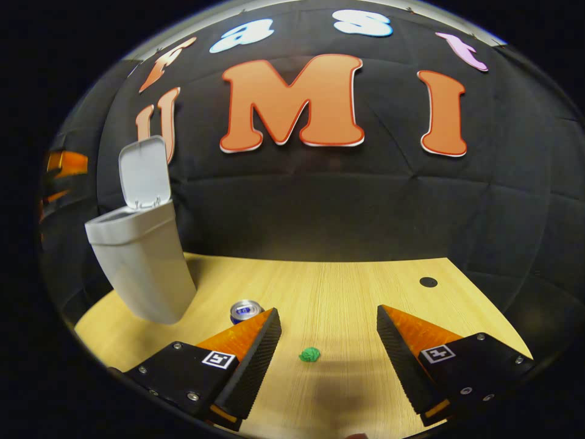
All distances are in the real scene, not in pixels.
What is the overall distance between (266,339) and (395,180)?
465 mm

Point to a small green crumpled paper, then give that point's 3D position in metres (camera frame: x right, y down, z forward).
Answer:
[310,354], at (0.019, 0.248, 0.247)

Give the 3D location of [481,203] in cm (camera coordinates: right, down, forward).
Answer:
(56.5, -6.2, 38.8)

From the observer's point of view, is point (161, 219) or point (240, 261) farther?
point (240, 261)

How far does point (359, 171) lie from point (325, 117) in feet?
0.553

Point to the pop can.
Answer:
(245, 311)

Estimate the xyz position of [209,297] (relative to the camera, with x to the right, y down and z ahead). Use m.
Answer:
(-0.220, 0.219, 0.435)

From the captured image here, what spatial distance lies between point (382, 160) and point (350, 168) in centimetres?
8.5

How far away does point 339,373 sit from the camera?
21.0cm

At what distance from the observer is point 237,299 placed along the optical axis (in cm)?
42.7

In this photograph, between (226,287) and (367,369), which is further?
(226,287)

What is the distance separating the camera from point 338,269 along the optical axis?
20.96 inches

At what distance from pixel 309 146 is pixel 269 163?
4.26 inches

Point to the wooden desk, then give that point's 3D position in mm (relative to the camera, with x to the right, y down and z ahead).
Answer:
[345,287], at (127, 192, 448)

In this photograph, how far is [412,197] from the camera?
43.6cm

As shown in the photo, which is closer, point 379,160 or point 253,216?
point 379,160

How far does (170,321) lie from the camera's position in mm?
324

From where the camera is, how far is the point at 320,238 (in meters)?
0.539

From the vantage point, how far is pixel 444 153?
1.198 feet

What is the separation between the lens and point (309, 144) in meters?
0.424
